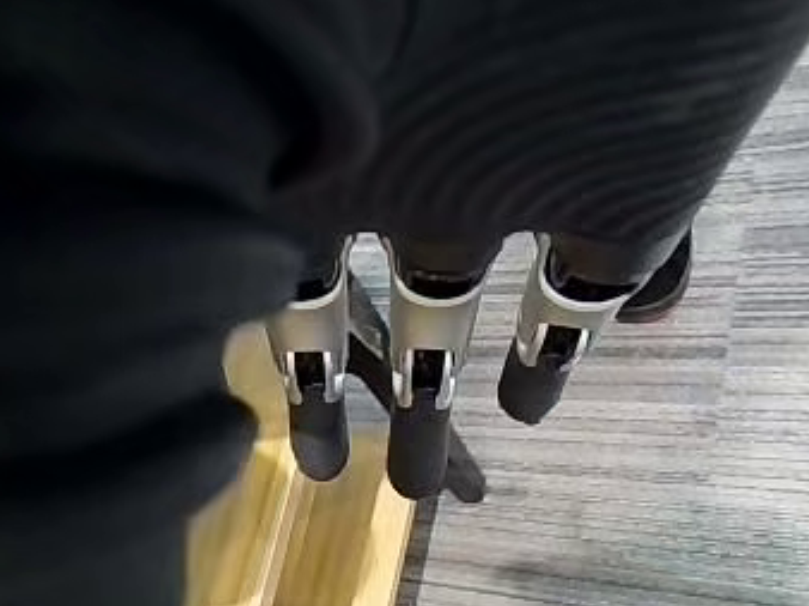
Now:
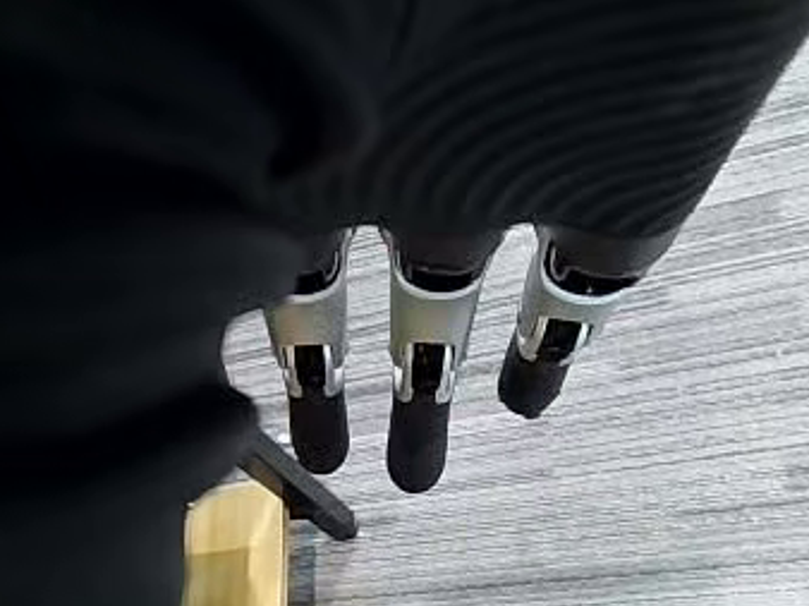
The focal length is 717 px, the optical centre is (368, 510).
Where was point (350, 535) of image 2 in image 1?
[475, 499]
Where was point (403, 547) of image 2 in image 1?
[528, 523]
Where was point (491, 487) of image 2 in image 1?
[635, 481]
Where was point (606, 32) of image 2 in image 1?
on the gripper
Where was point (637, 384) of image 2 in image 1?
out of view
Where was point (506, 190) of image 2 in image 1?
on the gripper
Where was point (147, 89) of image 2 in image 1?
on the gripper
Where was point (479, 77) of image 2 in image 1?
on the gripper
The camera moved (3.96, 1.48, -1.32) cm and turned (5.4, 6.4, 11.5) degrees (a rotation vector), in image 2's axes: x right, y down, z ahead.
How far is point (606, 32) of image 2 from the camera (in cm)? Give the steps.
Same point in image 1: it moves with the camera, so can't triangulate
Estimated depth ≈ 5.3 cm
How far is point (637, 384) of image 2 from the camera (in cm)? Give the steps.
Same point in image 1: out of view, so can't triangulate
Estimated depth ≈ 58.6 cm
